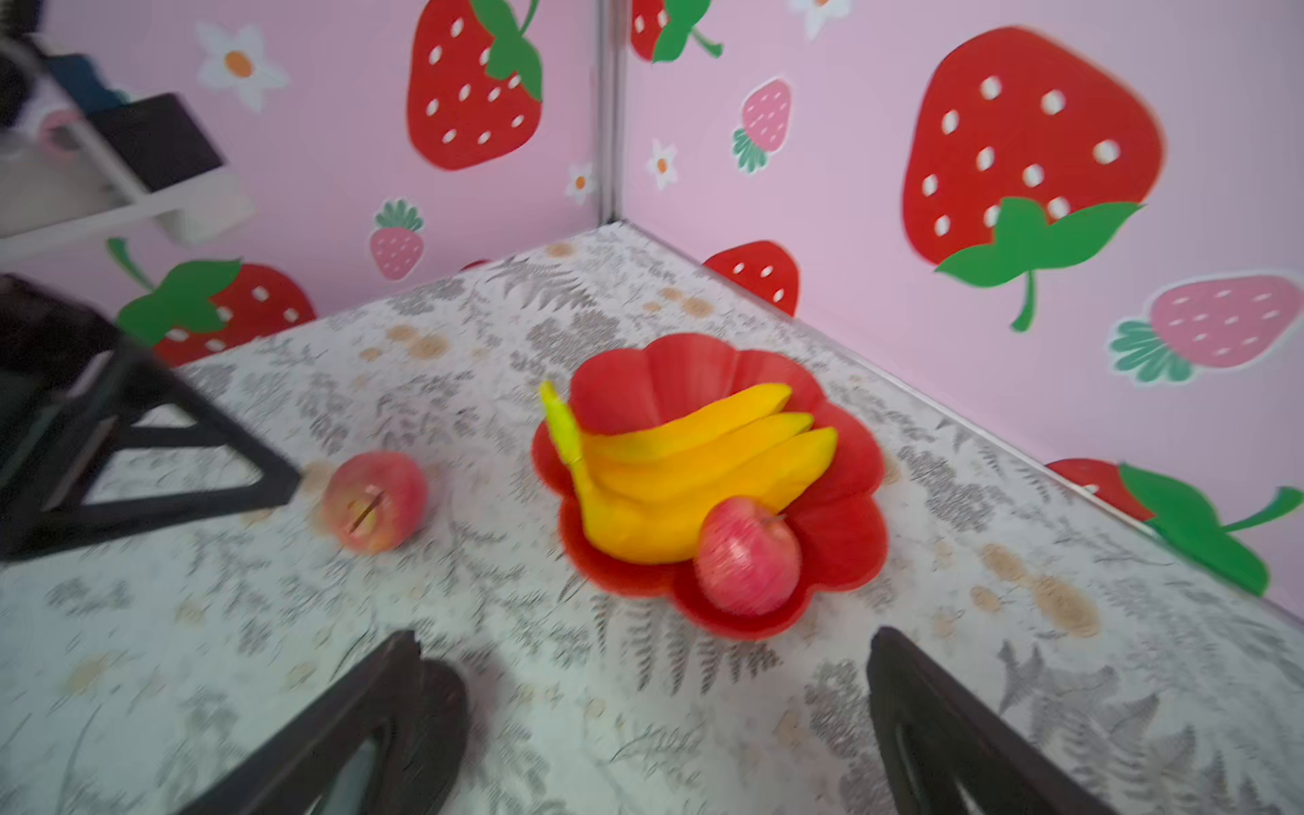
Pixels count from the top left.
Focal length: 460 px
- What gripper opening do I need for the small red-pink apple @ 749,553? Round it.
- 6 cm
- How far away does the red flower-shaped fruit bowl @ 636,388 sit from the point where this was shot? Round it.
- 41 cm
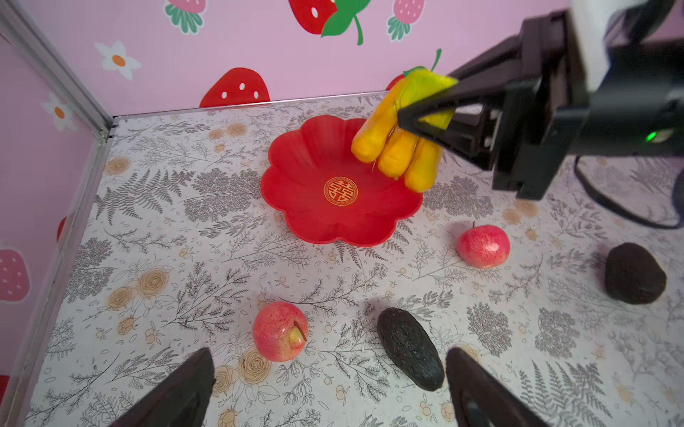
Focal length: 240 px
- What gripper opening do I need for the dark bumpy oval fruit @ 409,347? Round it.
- 5 cm
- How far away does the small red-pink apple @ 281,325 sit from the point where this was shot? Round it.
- 26 cm
